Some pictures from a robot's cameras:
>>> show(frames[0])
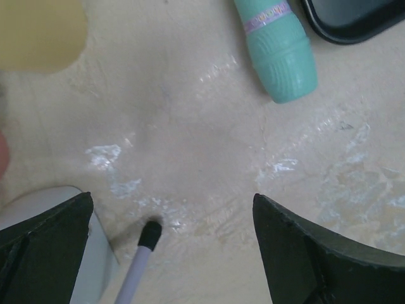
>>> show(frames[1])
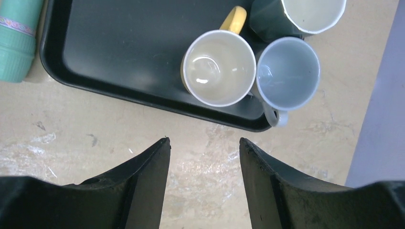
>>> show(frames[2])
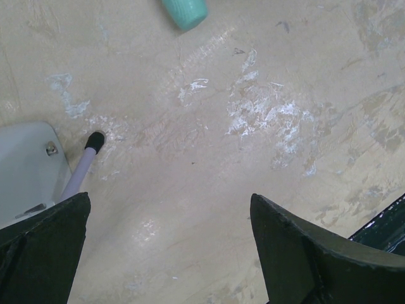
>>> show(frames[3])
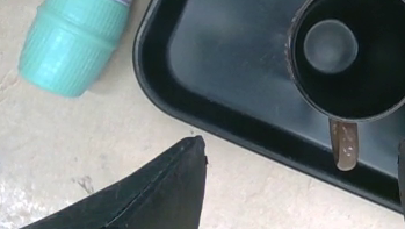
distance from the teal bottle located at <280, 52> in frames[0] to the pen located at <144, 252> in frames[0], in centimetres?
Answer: My estimate is 20.7 cm.
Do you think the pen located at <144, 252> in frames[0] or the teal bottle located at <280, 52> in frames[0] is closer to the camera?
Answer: That's the teal bottle.
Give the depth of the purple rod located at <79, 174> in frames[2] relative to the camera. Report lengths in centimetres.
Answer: Estimated at 29.6 cm.
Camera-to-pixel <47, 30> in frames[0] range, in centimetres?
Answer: It's about 16.8 cm away.
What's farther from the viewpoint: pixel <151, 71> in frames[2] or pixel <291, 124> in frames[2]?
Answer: Pixel <291, 124> in frames[2] is deeper.
